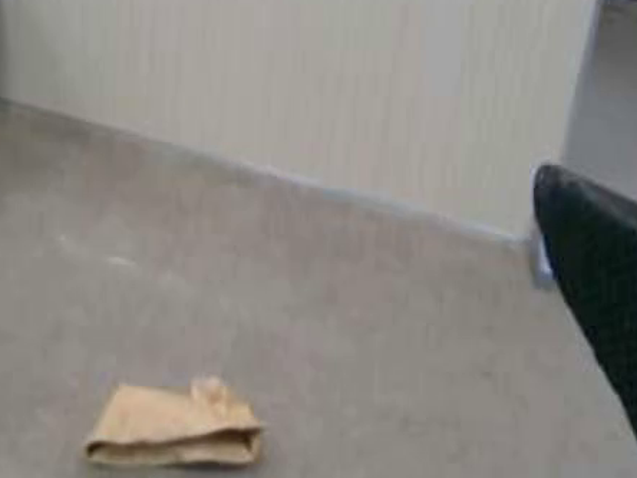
1. Which of the surface at (432,388) and the crumpled brown paper bag at (175,425) is at the greater distance from the camera?
The surface at (432,388) is further.
2. How far is the surface at (25,428) from where the picture was taken (millimetres)?
812 millimetres or so.
3. Work out how far the surface at (175,174) is from the camera's viewpoint. Give it in millimetres.
Somewhere near 1415 millimetres.
